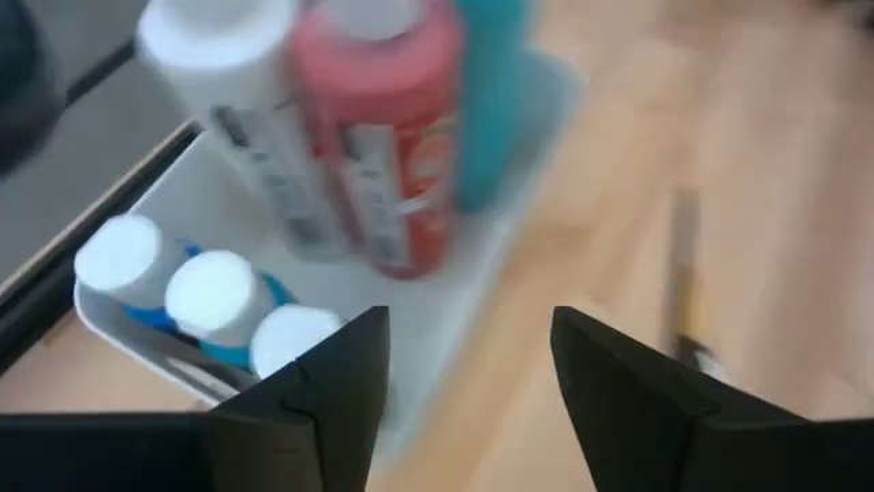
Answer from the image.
to point at the white bottle located at (x=213, y=41) how must the gripper move in left right and up down
A) right by 3 in; up by 3 in
B) left by 3 in; up by 3 in
C) left by 3 in; down by 3 in
D) right by 3 in; down by 3 in
B

Do we move right or left to line up with the white cap located at (x=295, y=327)?
A) left
B) right
A

